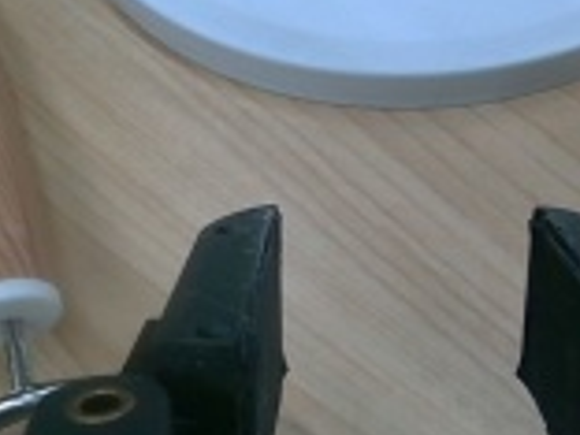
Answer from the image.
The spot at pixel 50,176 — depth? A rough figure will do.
20 centimeters.
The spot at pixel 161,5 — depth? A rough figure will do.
21 centimeters.
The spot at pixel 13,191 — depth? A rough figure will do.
18 centimeters.
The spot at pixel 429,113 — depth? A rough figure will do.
20 centimeters.
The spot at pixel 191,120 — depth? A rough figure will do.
20 centimeters.
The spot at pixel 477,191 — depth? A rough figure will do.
18 centimeters.
